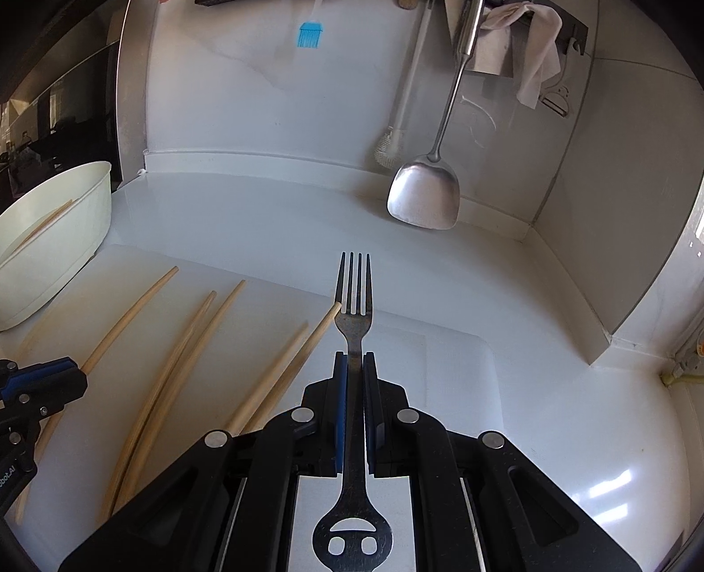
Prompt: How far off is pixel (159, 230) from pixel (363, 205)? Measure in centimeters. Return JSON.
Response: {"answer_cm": 27.1}

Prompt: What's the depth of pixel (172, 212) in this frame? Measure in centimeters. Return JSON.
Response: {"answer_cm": 28.6}

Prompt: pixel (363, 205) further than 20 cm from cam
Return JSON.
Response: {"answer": true}

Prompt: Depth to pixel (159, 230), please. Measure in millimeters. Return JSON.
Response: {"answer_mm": 254}

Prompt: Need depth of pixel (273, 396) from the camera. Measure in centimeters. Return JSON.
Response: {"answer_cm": 13.9}

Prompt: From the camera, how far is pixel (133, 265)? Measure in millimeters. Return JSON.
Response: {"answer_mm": 194}

